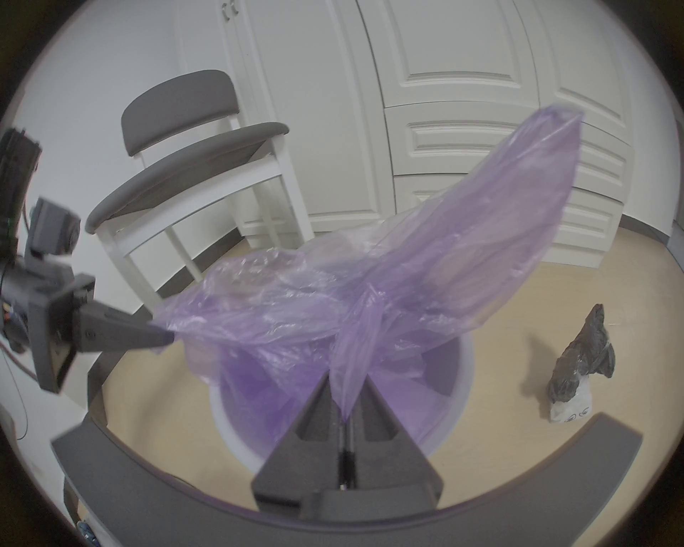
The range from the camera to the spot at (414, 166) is 16.9 inches.
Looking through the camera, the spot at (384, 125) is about 15.3 inches away.
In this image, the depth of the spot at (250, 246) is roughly 38.1 inches.
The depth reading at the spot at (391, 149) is 16.7 inches.
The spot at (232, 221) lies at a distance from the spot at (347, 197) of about 34.6 inches.
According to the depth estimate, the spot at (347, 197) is 22.4 inches from the camera.
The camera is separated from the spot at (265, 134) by 9.4 inches.
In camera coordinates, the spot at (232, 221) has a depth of 41.6 inches.
